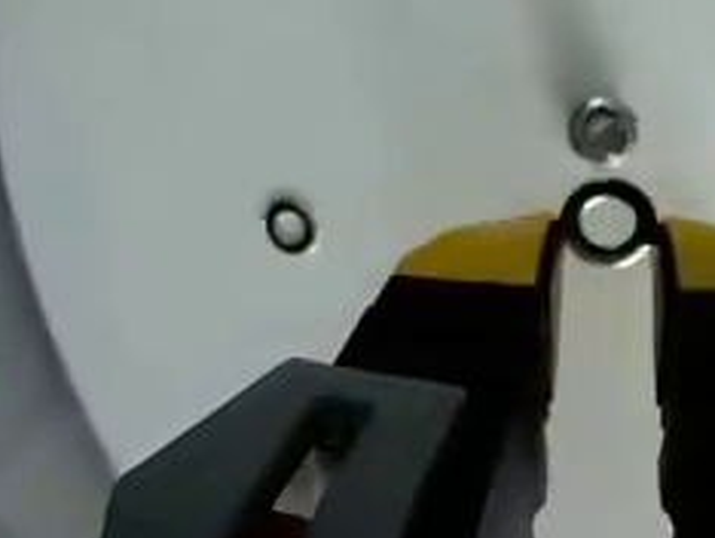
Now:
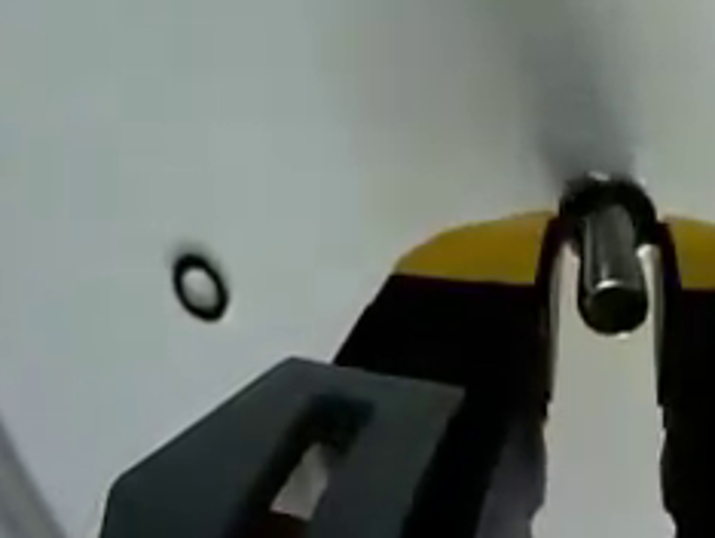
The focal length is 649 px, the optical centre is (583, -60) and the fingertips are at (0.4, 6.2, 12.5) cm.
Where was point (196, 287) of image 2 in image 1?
[286, 227]
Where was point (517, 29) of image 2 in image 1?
[534, 13]
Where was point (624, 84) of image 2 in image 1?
[623, 77]
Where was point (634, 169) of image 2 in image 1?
[634, 160]
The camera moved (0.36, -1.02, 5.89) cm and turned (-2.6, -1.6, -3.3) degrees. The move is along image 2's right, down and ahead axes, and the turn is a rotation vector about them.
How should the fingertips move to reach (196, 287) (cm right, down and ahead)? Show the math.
Match in image 1: (286, 227)
Lens distortion: too large to triangulate
Estimated depth ~ 13.0 cm
Right of the camera ~ -10.1 cm
Down from the camera ~ 9.1 cm
From the fingertips = (right, down, depth) - fingertips = (-10.1, 9.1, 13.0) - (0.4, 6.2, 12.5) = (-10.5, 2.9, 0.5) cm
Would the fingertips close on that exact spot? no
